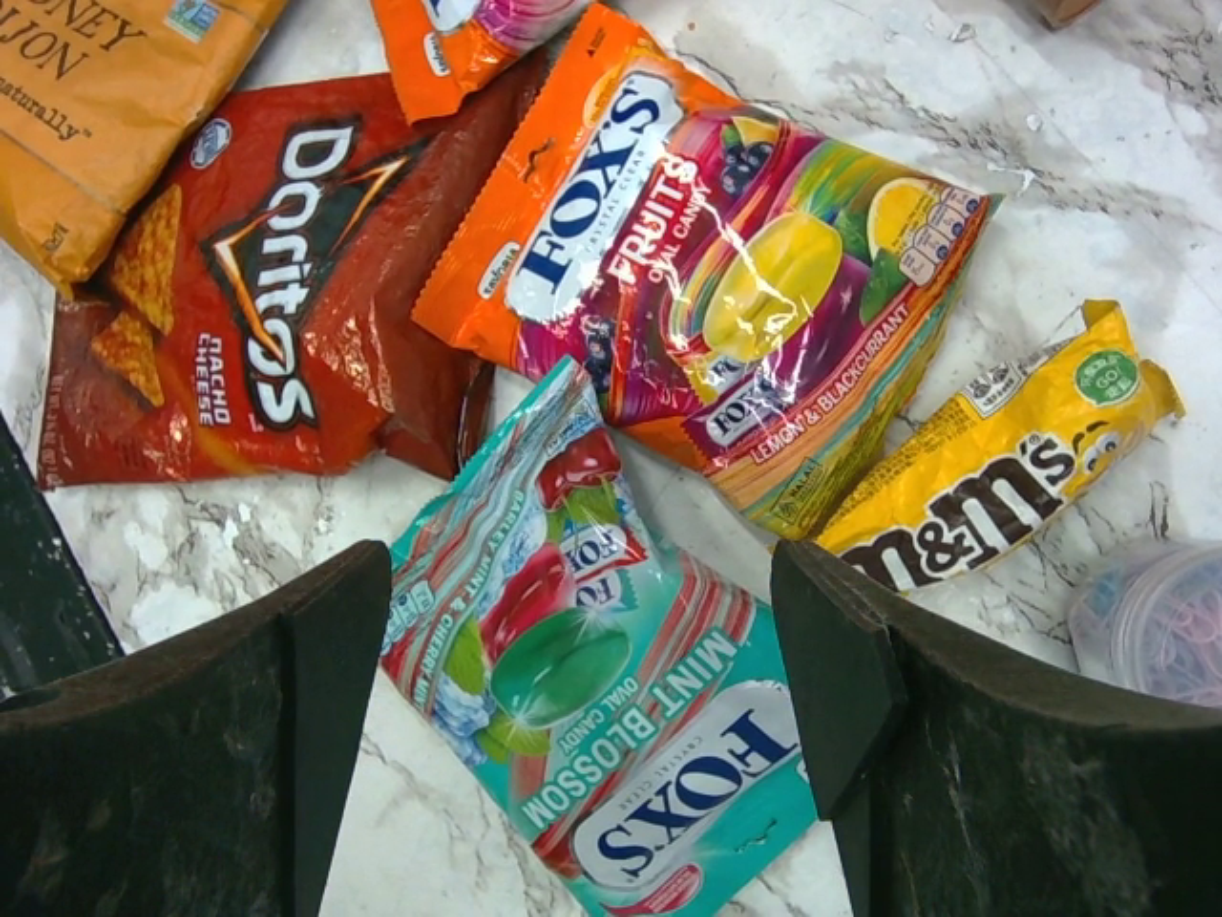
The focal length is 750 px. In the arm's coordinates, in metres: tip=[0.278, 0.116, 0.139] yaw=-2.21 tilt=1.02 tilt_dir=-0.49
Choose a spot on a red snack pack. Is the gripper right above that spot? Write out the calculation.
Red snack pack: pixel (249, 342)
Spot straight below the gripper: (648, 553)
Gap right in the picture ≈ -0.155 m
Gap up in the picture ≈ 0.079 m
Picture right, in the arm's axes = (cos(yaw), sin(yaw)) = (cos(-2.21), sin(-2.21)) = (-0.597, -0.803)
Picture up, in the arm's axes = (-sin(yaw), cos(yaw)) = (0.803, -0.597)
Move = gap right × picture right + gap up × picture up = -0.155 × (-0.597, -0.803) + 0.079 × (0.803, -0.597) = (0.156, 0.077) m
New position = tip + move = (0.278, 0.116) + (0.156, 0.077) = (0.434, 0.193) m
Distance to move = √(0.156² + 0.077²) = 0.174 m
Lined up (within 0.02 m)? 0.174 ≥ 0.02, so no
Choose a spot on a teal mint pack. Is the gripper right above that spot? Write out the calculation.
Teal mint pack: pixel (592, 669)
Spot straight below the gripper: (648, 553)
Gap right in the picture ≈ -0.019 m
Gap up in the picture ≈ -0.035 m
Picture right, in the arm's axes = (cos(yaw), sin(yaw)) = (cos(-2.21), sin(-2.21)) = (-0.597, -0.803)
Picture up, in the arm's axes = (-sin(yaw), cos(yaw)) = (0.803, -0.597)
Move = gap right × picture right + gap up × picture up = -0.019 × (-0.597, -0.803) + (-0.035) × (0.803, -0.597) = (-0.017, 0.036) m
New position = tip + move = (0.278, 0.116) + (-0.017, 0.036) = (0.261, 0.152) m
Distance to move = √((-0.017)² + 0.036²) = 0.040 m
Lined up (within 0.02 m)? 0.040 ≥ 0.02, so no
